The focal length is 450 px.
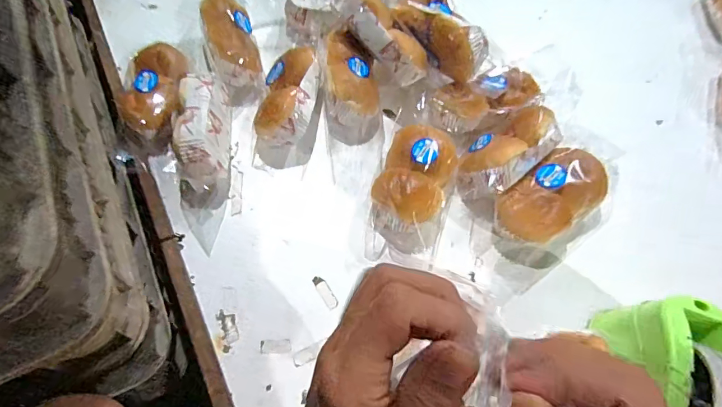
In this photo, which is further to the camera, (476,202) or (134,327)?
(476,202)

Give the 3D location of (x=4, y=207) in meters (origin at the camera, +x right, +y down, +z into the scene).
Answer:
(-0.180, 0.003, 0.205)

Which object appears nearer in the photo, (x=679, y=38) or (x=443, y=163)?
(x=443, y=163)

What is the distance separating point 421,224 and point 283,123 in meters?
0.19

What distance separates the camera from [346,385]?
0.18m

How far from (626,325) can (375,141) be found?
0.31m

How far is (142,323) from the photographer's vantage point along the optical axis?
37.3 centimetres

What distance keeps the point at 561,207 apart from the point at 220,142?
0.38m

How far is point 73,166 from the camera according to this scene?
1.103ft

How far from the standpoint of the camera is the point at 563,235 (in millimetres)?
513

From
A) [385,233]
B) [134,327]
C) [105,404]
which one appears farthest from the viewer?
[385,233]

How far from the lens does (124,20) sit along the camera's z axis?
626 mm

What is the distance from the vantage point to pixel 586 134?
624 mm

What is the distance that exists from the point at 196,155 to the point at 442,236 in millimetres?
286

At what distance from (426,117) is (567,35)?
30.1cm

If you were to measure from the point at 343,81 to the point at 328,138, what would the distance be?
0.244ft

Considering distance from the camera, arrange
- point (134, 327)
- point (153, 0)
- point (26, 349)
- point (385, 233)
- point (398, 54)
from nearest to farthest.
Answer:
1. point (26, 349)
2. point (134, 327)
3. point (385, 233)
4. point (398, 54)
5. point (153, 0)

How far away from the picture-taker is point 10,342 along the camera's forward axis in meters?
0.24

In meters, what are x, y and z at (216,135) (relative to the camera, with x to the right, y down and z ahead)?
(-0.166, -0.078, 0.489)

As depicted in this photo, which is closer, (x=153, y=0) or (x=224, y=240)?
(x=224, y=240)

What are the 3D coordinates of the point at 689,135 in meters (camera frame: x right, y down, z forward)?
(0.428, -0.091, 0.643)

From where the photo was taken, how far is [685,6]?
762 millimetres

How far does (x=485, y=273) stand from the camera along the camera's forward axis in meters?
0.51
